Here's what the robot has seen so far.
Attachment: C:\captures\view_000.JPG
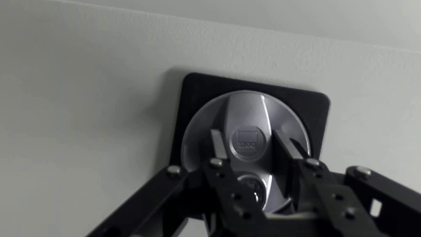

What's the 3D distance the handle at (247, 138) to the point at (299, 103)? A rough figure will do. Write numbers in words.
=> Six centimetres
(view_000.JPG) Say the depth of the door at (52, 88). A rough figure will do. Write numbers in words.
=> Twenty centimetres
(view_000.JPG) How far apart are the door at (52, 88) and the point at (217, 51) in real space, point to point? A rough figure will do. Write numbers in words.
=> Thirteen centimetres
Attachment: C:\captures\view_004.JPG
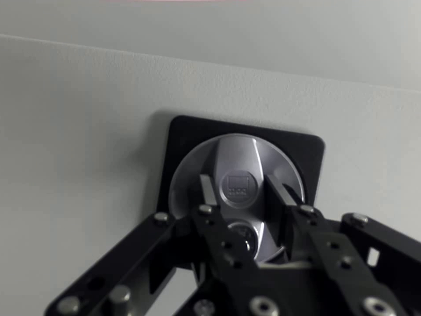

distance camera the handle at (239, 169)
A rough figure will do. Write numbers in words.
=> Eighteen centimetres
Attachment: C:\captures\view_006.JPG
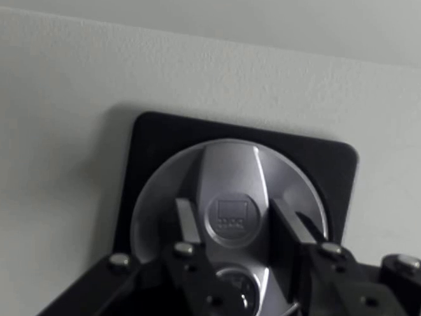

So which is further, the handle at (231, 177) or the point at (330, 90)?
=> The point at (330, 90)
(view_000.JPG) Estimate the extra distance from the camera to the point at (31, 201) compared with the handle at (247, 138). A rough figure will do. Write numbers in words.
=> Three centimetres
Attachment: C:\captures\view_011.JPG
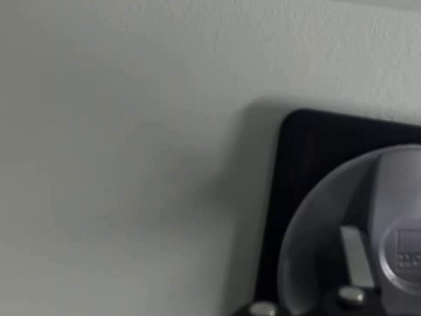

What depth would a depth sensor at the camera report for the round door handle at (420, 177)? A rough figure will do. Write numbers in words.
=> Eighteen centimetres
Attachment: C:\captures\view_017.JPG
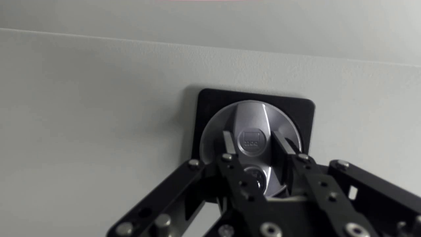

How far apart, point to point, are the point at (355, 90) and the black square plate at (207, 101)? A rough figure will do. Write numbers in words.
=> Fifteen centimetres
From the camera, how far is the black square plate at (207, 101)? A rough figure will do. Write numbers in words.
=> Twenty-one centimetres
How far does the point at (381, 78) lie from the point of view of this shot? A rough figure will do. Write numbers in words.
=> Twenty-two centimetres
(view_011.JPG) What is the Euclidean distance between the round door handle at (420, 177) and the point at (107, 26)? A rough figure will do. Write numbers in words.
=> Twelve centimetres
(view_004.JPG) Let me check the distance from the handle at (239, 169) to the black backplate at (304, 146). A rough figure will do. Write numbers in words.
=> Six centimetres
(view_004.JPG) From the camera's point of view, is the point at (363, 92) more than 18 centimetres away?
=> Yes
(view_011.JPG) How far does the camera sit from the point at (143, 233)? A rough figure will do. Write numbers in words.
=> Twenty-two centimetres
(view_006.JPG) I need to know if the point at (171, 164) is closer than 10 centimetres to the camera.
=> No
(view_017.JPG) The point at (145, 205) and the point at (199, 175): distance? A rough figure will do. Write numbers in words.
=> Three centimetres
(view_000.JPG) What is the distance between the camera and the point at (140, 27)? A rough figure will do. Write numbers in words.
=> Twenty-one centimetres
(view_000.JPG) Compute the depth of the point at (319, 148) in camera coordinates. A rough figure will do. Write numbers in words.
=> Twenty-two centimetres
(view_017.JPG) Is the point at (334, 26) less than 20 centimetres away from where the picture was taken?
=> No
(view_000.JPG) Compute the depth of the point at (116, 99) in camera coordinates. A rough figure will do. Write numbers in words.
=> Twenty-one centimetres
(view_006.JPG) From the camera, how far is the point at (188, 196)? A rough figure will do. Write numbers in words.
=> Nineteen centimetres
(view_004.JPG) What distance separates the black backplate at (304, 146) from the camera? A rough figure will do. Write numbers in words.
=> Twenty-two centimetres
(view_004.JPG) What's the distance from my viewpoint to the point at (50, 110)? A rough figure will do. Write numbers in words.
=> Twenty centimetres
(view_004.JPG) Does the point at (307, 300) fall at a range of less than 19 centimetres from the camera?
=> Yes
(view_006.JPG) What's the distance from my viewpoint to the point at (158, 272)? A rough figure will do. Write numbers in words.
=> Twelve centimetres
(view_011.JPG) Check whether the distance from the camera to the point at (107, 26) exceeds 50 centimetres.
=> No
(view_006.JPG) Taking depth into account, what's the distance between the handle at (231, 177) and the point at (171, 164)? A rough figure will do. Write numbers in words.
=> Three centimetres
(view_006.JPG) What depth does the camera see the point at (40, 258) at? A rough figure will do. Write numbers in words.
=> Twenty-one centimetres
